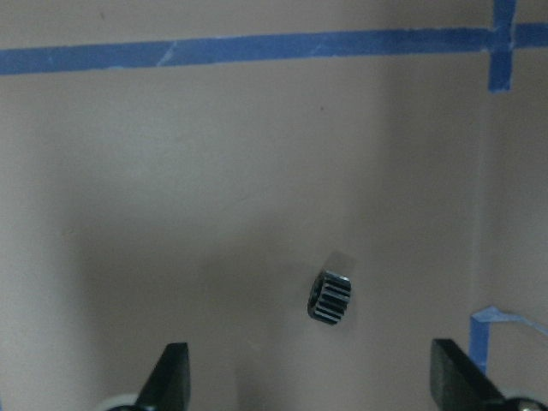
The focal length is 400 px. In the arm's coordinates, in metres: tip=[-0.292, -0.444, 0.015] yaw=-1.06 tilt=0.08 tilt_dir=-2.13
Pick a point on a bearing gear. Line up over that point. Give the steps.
Bearing gear: pixel (330, 296)
Going straight down, the gripper lands at: (300, 314)
Error right in the picture ≈ 0.013 m
Error up in the picture ≈ 0.013 m
Picture right, in the arm's axes = (cos(yaw), sin(yaw)) = (cos(-1.06), sin(-1.06)) = (0.489, -0.872)
Picture up, in the arm's axes = (-sin(yaw), cos(yaw)) = (0.872, 0.489)
Move = error right × picture right + error up × picture up = 0.013 × (0.489, -0.872) + 0.013 × (0.872, 0.489) = (0.018, -0.005) m
New position = tip + move = (-0.292, -0.444) + (0.018, -0.005) = (-0.274, -0.449) m
Length of the move = √(0.018² + (-0.005)²) = 0.019 m
Lined up before the move (within 0.02 m)? 0.019 < 0.02, so yes
